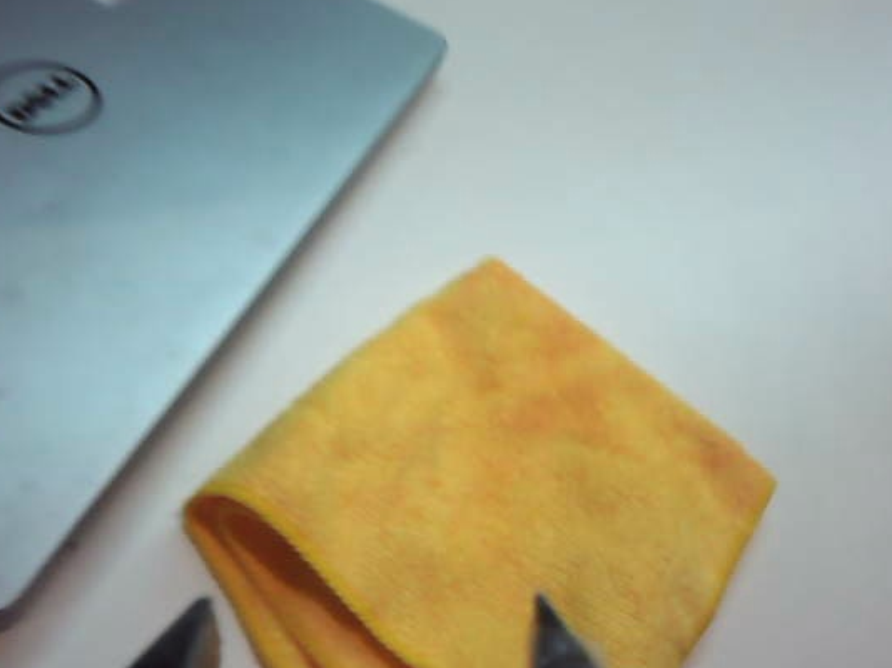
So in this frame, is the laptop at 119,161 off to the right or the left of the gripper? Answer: Left.
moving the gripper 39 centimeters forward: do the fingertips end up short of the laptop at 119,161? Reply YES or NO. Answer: NO.
